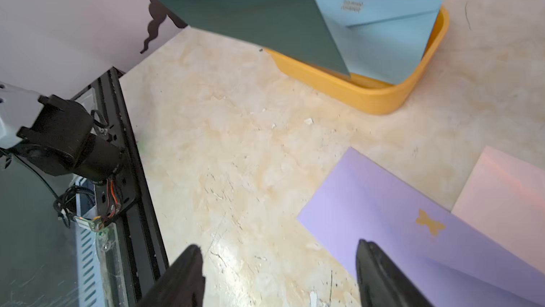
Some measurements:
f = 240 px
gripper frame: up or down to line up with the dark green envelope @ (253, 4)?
up
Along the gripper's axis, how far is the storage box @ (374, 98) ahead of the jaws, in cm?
20.8
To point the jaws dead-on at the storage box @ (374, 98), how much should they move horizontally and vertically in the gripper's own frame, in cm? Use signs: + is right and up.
(11.0, -2.2)
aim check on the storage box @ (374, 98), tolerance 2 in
No.
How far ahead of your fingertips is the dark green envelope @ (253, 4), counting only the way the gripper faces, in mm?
121
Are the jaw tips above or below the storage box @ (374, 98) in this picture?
Below.
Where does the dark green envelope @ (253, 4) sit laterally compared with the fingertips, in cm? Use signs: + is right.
-2.0
